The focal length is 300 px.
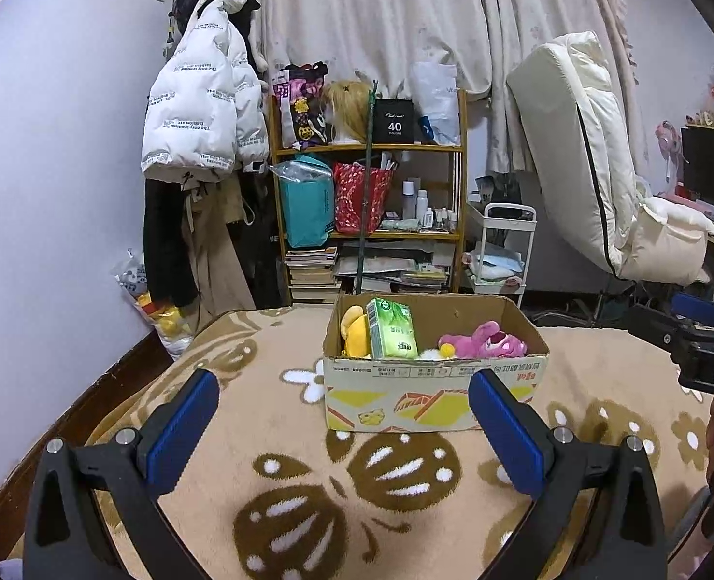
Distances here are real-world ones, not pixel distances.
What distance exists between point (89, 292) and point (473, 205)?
147.8 cm

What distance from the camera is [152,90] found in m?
0.558

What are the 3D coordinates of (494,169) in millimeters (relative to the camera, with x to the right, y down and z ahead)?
(579, -498, 1080)

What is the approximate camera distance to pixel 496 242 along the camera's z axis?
43.65 inches

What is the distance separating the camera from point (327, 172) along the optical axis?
973mm

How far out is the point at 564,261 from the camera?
1271mm

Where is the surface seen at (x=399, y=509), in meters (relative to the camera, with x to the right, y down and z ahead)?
(0.043, 0.212, 0.229)

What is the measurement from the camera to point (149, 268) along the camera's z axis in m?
0.865

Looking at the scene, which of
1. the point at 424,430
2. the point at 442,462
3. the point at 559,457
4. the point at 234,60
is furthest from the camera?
the point at 234,60

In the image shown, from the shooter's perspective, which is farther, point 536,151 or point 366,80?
point 366,80

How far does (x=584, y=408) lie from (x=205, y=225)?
1147mm

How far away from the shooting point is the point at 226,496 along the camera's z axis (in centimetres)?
22.7

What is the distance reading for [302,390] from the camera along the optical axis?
0.378 meters

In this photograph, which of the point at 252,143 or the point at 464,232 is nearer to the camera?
the point at 252,143

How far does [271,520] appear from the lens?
8.27 inches

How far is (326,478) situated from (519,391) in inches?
8.83

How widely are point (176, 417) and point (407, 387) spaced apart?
23.8cm

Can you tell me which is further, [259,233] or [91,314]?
[259,233]

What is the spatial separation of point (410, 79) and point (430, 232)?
1.929ft

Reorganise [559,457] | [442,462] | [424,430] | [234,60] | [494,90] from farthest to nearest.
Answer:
1. [494,90]
2. [234,60]
3. [424,430]
4. [442,462]
5. [559,457]

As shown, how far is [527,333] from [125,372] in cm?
133.1

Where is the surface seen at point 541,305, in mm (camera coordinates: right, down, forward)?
(971, 84, 1354)

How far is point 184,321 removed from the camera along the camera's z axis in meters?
1.007
